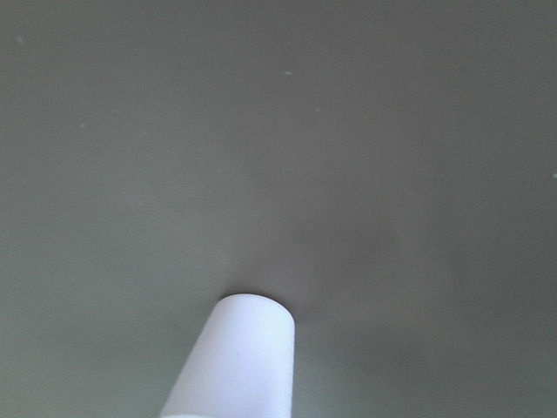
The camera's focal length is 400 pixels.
Need the farther of the spot at 520,366 and the spot at 337,84 from the camera. the spot at 520,366
Which of the spot at 31,370 or the spot at 251,198 is the shorter distance from the camera? the spot at 251,198
How far does the camera sit from the spot at 199,161? 0.194 metres
The spot at 390,202 — depth? 0.192 metres
distance the spot at 128,163 and the spot at 31,370 0.380 metres
How far away from the viewer does the spot at 128,163 sit? 0.202 metres
So how far is the spot at 390,202 from the spot at 251,198? 0.068 metres
Compute the norm of the vector from the spot at 337,84 to the spot at 199,161. 0.076 metres
